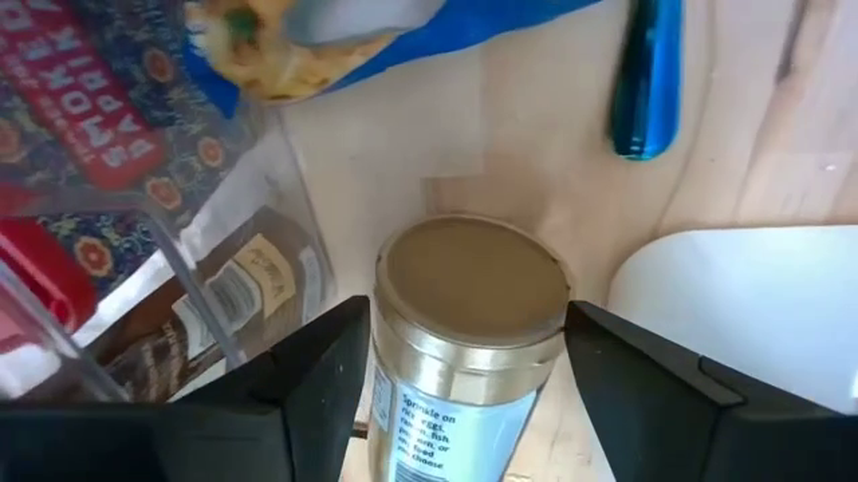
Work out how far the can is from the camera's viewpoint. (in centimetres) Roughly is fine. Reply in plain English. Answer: The can sits about 11 cm away.
